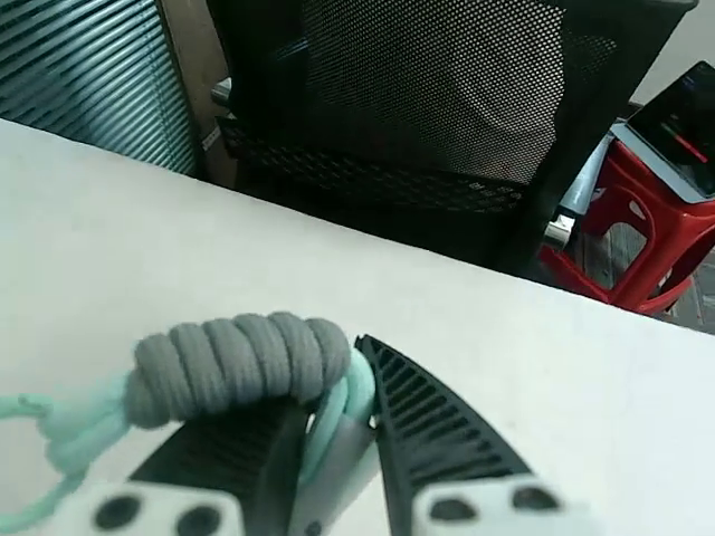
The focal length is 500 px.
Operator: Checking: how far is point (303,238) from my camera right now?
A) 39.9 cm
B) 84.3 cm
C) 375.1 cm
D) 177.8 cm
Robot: A)
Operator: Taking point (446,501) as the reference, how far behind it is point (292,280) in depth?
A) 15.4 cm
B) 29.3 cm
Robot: B)
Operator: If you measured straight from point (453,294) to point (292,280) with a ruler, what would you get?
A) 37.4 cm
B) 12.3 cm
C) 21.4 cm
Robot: B)
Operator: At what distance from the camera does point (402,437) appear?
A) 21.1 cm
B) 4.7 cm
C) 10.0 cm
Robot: C)
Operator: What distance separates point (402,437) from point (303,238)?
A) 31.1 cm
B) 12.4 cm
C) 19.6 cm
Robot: A)
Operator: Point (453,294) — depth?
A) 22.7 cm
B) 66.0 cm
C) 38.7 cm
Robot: C)
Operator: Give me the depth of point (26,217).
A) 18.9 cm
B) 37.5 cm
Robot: B)
